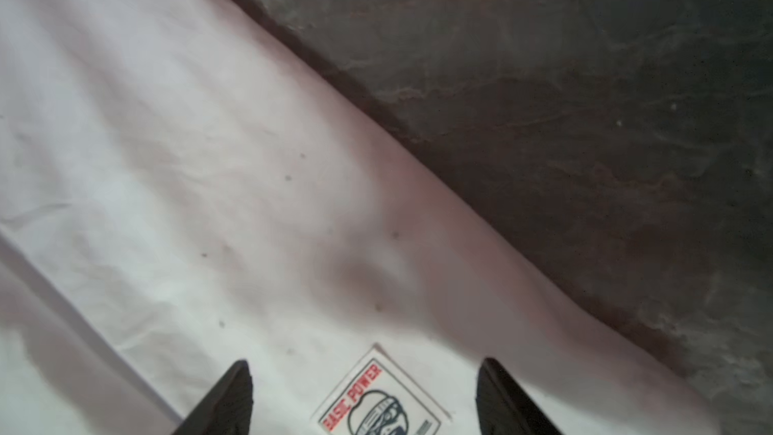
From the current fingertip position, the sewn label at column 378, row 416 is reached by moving 0.9 cm right, 5.1 cm down and 2.3 cm forward.
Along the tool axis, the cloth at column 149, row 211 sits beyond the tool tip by 5.6 cm.
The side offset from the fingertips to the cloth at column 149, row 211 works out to 8.1 cm left.
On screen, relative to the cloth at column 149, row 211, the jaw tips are lower.
